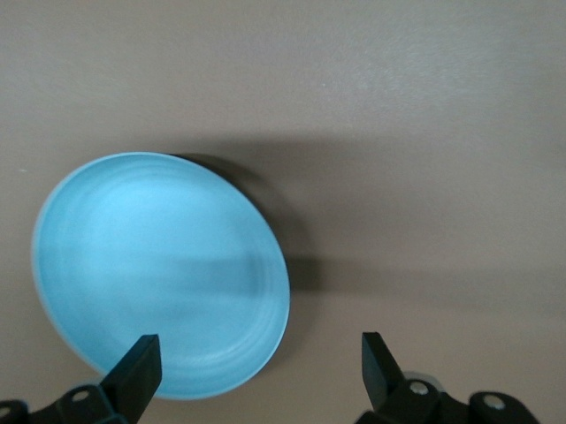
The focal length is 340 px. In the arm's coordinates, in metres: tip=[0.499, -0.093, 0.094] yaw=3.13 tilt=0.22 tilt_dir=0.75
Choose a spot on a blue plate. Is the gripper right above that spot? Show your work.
Blue plate: at (150, 246)
Going straight down, the gripper lands at: (290, 258)
Offset right in the image ≈ -0.111 m
Offset up in the image ≈ 0.005 m
Image right, in the arm's axes = (cos(yaw), sin(yaw)) = (cos(3.13), sin(3.13)) = (-1.000, 0.012)
Image up, in the arm's axes = (-sin(yaw), cos(yaw)) = (-0.012, -1.000)
Move = offset right × image right + offset up × image up = -0.111 × (-1.000, 0.012) + 0.005 × (-0.012, -1.000) = (0.111, -0.006) m
Goal = tip + move = (0.499, -0.093) + (0.111, -0.006) = (0.610, -0.099) m
Length of the move = √(0.111² + (-0.006)²) = 0.111 m
Lined up (within 0.02 m)? 0.111 ≥ 0.02, so no
